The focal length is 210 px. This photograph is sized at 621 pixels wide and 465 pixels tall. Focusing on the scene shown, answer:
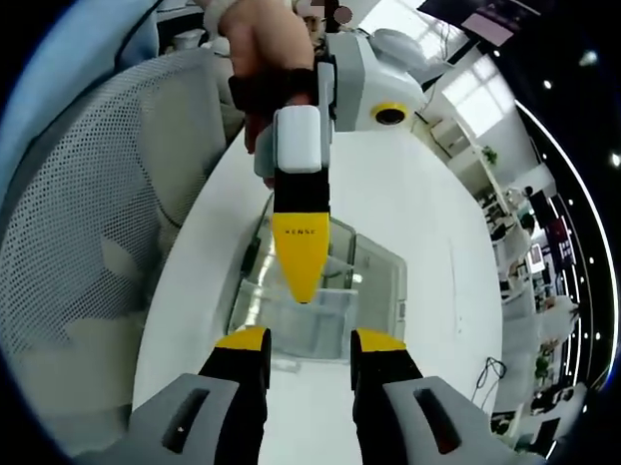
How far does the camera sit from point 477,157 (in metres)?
2.50

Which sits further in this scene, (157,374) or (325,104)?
(157,374)

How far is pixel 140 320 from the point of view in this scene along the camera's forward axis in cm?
16.3

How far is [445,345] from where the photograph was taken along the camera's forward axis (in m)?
0.34

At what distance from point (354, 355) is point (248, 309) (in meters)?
0.16

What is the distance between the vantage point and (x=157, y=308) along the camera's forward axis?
0.16 meters

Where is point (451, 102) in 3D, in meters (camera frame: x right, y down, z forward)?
(3.055, -2.848, 3.166)

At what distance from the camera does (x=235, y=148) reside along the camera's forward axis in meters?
0.28

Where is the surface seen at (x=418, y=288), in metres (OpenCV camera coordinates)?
(0.206, 0.107, 0.355)

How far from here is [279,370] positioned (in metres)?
0.20

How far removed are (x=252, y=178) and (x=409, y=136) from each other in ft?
2.24

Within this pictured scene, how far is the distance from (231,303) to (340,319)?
0.12 metres

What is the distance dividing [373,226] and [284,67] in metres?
0.30

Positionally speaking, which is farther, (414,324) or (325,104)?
(414,324)

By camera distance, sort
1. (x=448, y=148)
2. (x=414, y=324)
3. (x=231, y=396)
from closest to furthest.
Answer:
1. (x=231, y=396)
2. (x=414, y=324)
3. (x=448, y=148)

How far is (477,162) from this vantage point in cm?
252.3

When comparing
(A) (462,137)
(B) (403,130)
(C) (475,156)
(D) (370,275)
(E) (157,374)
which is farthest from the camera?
(A) (462,137)

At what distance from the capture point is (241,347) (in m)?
0.08

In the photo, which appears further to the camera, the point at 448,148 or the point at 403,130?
the point at 448,148

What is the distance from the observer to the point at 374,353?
7.6 cm

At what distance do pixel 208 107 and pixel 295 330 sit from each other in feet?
0.96

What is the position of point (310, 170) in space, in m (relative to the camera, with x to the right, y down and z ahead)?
(0.000, -0.029, 0.096)

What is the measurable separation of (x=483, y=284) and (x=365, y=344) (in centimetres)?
78.1
